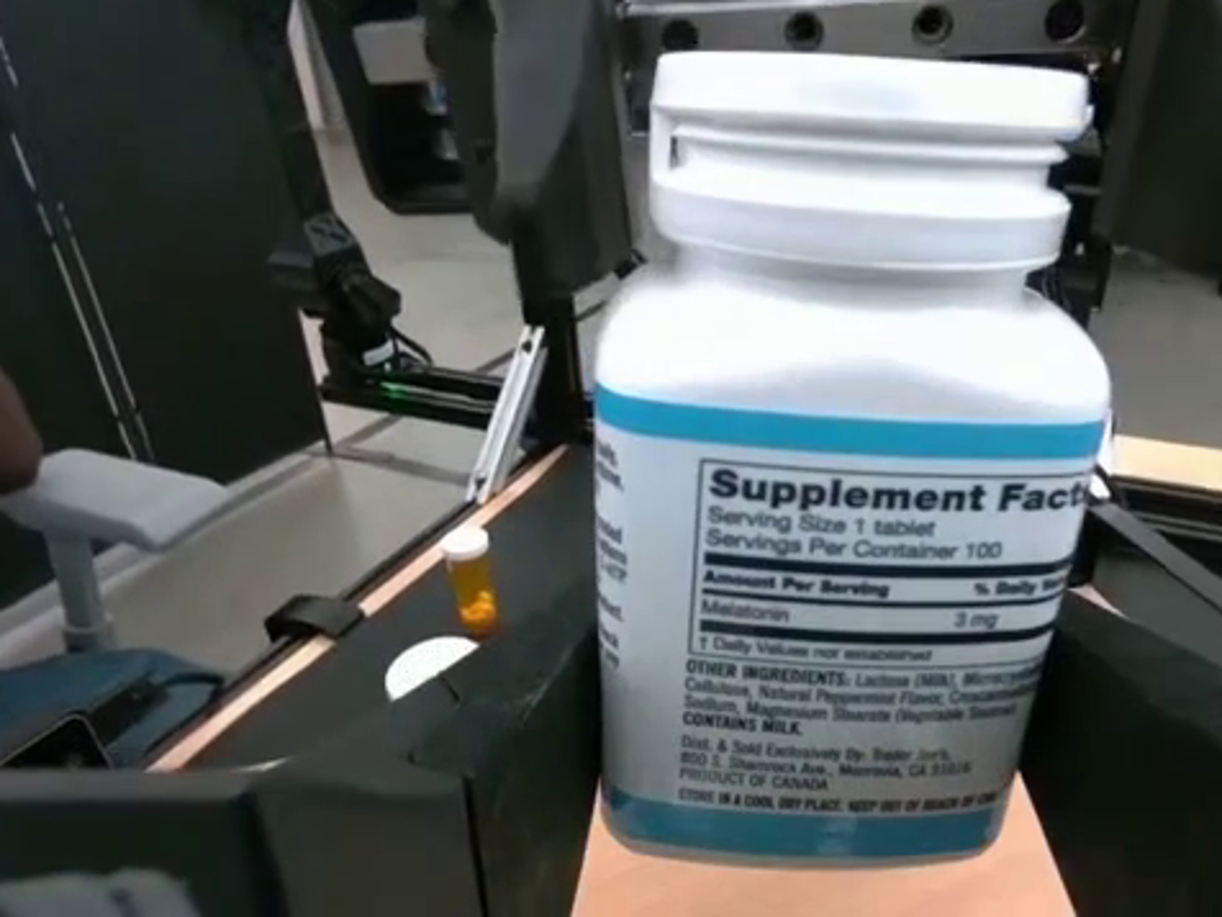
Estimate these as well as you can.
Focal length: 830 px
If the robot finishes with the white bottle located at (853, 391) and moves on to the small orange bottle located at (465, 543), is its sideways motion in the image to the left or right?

left

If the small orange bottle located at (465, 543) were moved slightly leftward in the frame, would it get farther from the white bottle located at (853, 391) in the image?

yes

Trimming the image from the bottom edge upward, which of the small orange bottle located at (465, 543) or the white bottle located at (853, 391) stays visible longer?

the white bottle

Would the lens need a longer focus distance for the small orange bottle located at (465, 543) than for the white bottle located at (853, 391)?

yes

